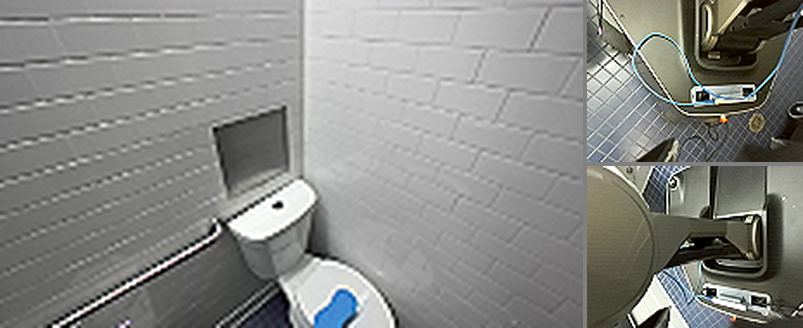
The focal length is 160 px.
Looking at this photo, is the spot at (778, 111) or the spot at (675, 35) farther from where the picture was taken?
I'd go with the spot at (778, 111).
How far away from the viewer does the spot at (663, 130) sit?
Approximately 71.7 centimeters.
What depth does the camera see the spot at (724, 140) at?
85.0 centimeters or so.
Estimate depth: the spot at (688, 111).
Depth: 40.0 centimeters.
